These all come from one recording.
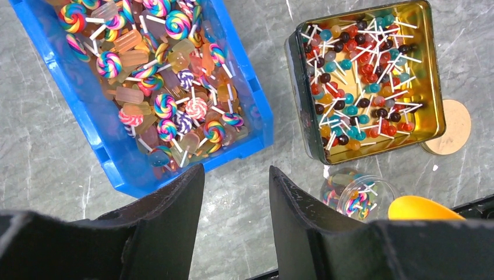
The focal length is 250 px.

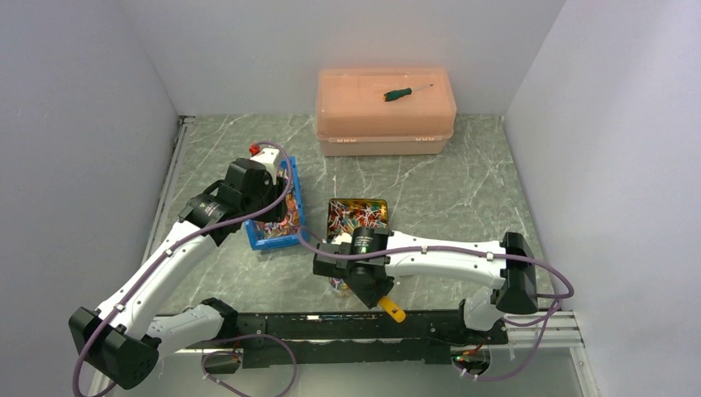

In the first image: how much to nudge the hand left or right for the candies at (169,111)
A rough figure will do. About 81 mm left, I think.
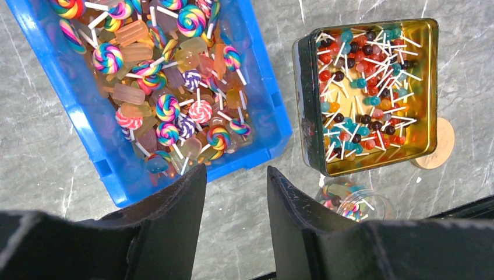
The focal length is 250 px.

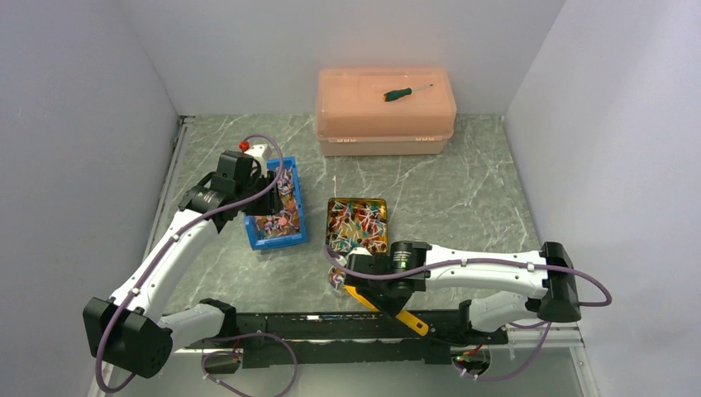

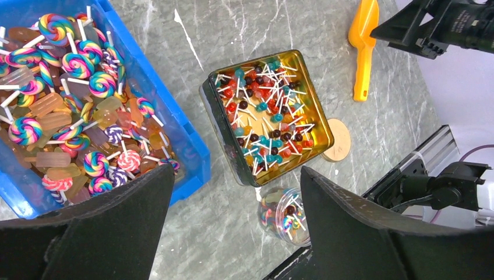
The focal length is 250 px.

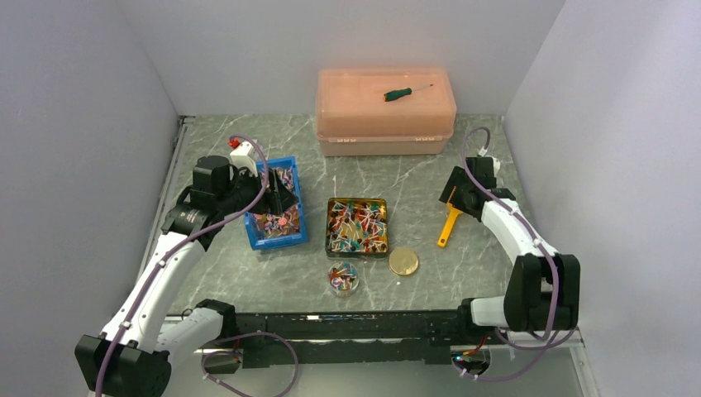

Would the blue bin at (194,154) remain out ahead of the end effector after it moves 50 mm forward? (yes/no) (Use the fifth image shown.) yes
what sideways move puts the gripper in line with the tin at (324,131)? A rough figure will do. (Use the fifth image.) Approximately 136 mm right.
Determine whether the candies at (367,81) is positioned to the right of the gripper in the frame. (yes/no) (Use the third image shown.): yes
